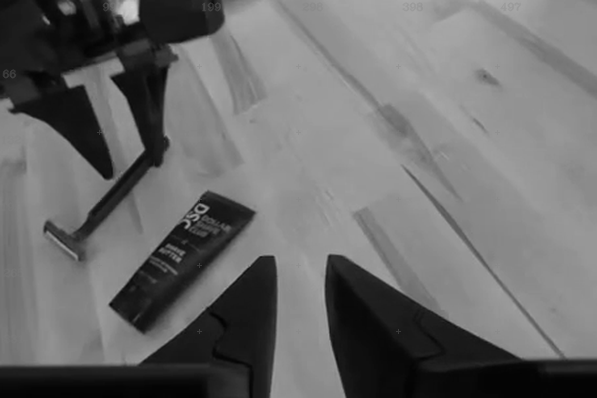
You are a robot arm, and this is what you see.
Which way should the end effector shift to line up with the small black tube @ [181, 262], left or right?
Left

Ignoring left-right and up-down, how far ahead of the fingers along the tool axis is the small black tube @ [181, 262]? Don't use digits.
Fourteen centimetres

